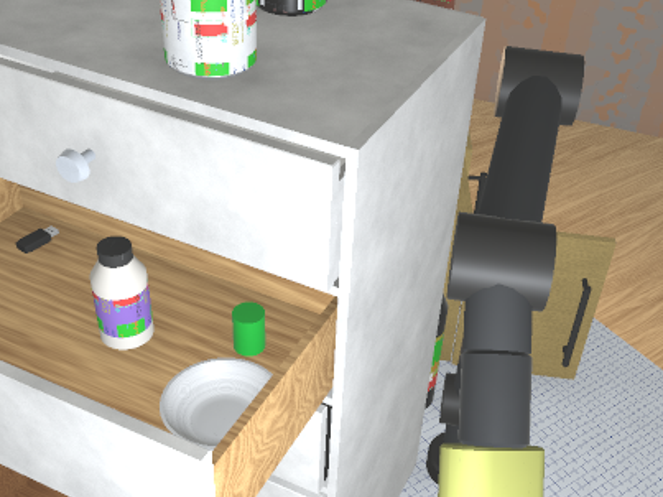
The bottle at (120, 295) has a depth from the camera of 30.1in.
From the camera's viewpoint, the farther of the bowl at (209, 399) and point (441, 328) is point (441, 328).
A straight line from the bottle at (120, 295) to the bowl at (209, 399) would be 4.8in long.
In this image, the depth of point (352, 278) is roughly 26.8in.
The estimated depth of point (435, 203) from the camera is 33.3in.
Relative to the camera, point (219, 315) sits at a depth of 33.3in.
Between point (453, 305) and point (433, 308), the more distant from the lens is point (453, 305).
